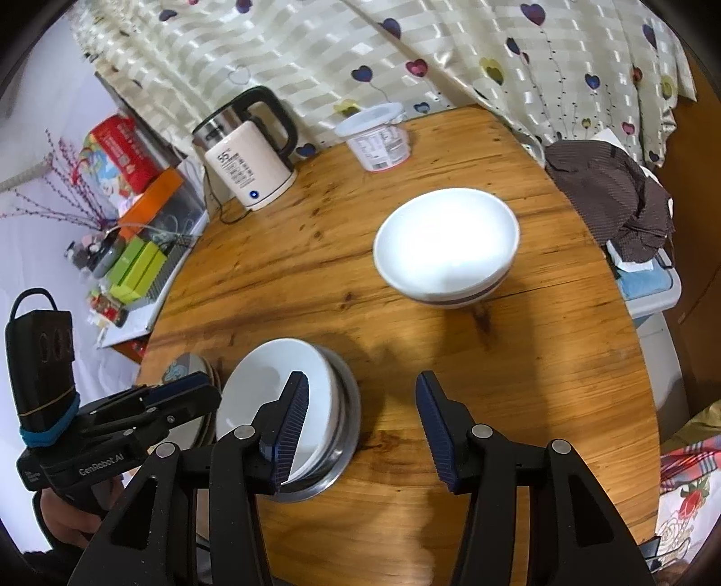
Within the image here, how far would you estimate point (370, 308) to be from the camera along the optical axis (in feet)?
0.883

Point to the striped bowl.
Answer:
(445, 243)

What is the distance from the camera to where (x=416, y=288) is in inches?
7.17

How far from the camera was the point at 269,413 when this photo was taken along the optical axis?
0.087m

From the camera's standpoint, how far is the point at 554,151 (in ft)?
1.550

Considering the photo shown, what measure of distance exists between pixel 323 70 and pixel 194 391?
68.1 cm

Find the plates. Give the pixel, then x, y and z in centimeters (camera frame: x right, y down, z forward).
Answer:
(189, 365), at (-22.2, 7.8, 30.6)

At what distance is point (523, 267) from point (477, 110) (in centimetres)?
44.3

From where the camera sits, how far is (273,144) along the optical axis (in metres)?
0.498

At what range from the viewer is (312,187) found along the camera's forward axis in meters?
0.493

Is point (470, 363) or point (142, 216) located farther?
point (142, 216)

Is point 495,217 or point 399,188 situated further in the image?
point 399,188

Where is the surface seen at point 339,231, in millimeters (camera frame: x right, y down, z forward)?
(-27, -101, 364)

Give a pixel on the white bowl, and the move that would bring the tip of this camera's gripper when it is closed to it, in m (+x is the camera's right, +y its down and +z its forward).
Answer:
(254, 378), offset (-0.086, 0.021, 0.077)

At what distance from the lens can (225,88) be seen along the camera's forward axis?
1.415ft

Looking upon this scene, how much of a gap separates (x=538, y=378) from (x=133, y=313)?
1.005 meters

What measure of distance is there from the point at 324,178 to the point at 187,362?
1.323 feet

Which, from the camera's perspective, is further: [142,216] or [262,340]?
[142,216]

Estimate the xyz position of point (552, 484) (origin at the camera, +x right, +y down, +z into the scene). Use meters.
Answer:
(0.051, 0.047, 0.048)

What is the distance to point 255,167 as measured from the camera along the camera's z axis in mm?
486
